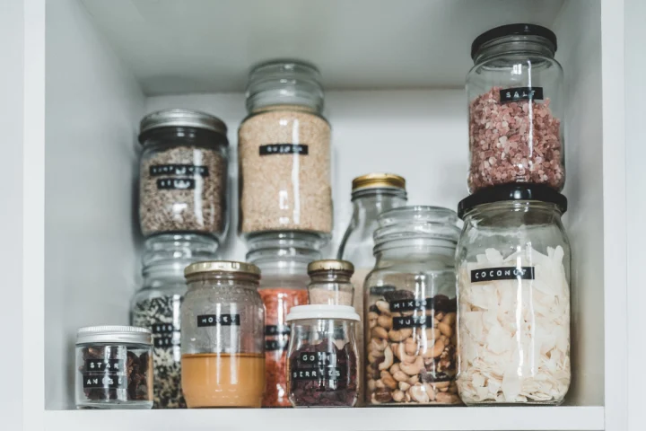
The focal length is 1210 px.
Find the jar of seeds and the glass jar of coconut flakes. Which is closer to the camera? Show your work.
Jar of seeds: at (284, 153), depth ≈ 117.8 cm
Glass jar of coconut flakes: at (513, 297), depth ≈ 100.9 cm
Depths: 100.9 < 117.8
Answer: glass jar of coconut flakes
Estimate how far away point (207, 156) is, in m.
1.20
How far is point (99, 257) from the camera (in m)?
1.15
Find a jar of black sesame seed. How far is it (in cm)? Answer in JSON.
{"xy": [167, 306], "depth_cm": 117.8}
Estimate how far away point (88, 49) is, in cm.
115.0
